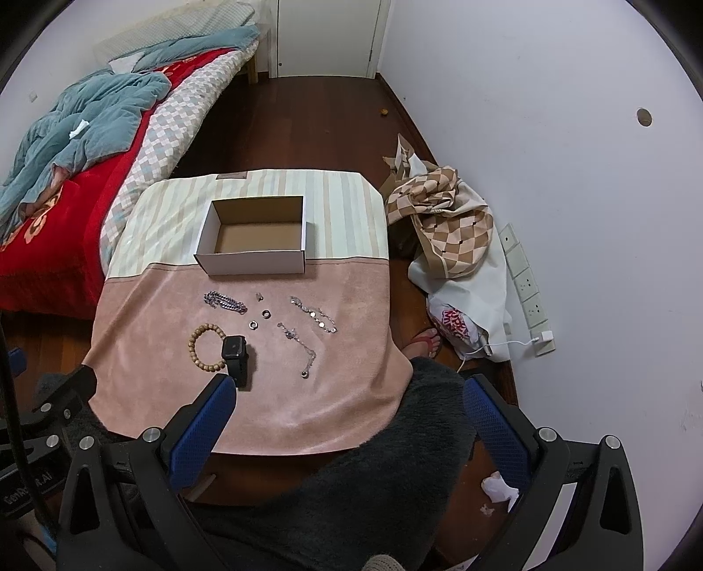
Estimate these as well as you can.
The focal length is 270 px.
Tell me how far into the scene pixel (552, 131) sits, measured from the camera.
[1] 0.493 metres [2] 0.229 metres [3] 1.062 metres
1
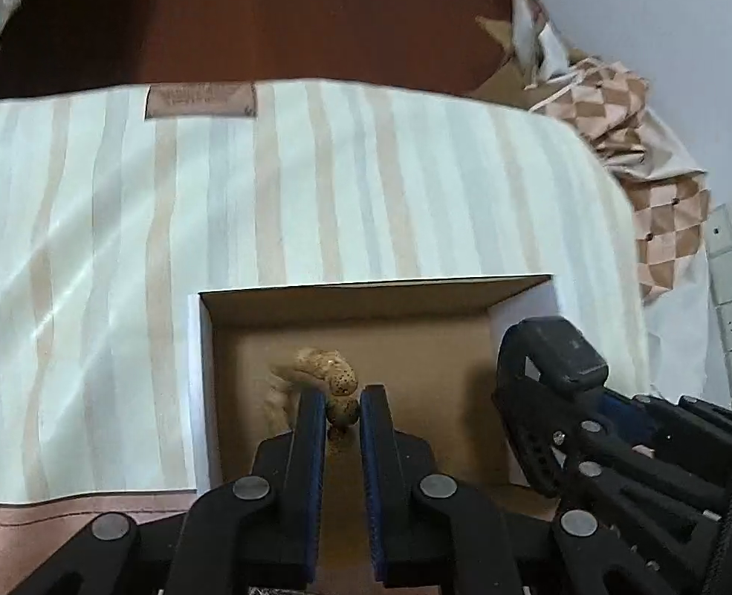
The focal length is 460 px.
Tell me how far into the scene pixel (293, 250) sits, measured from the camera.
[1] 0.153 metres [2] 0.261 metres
2
